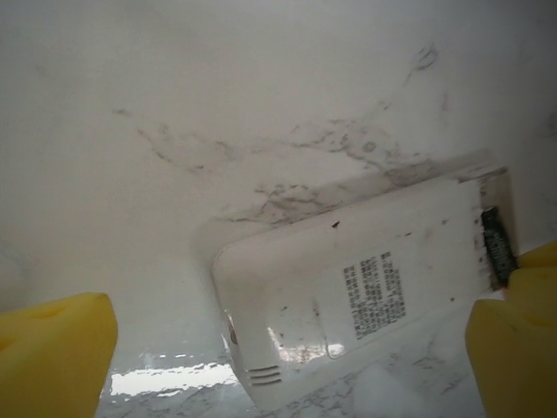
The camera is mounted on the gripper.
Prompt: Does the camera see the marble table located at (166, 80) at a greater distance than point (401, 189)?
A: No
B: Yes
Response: A

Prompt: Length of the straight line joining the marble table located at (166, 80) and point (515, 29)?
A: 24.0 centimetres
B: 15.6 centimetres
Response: B

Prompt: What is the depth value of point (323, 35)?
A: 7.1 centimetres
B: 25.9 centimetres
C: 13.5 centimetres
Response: C

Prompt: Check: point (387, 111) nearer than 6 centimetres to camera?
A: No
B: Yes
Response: A

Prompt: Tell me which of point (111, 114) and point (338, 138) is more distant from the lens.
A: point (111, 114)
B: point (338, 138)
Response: B

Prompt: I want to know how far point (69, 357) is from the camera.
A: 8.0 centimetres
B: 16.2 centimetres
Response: A

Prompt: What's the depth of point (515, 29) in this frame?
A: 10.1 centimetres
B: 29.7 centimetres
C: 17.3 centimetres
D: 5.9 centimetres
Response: C

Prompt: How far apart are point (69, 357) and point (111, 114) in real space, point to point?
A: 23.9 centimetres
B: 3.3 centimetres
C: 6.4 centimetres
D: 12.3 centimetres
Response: C

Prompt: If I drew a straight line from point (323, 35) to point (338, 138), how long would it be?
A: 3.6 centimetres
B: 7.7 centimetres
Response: A

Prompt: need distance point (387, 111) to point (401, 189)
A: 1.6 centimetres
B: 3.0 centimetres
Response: B

